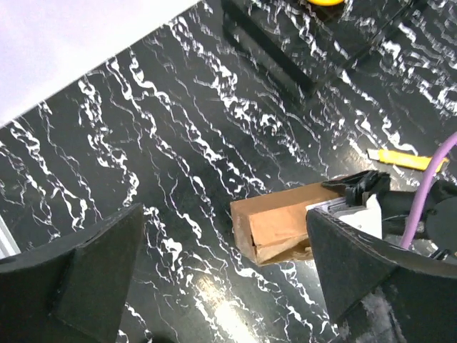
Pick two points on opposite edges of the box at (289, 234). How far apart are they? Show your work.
True span ≈ 10.1 cm
Opposite edges: (283, 190), (293, 259)
Span in the image = √((293 - 283)² + (259 - 190)²) = 70 px
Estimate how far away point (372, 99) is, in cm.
56.5
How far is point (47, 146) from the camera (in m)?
0.561
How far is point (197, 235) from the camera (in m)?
0.517
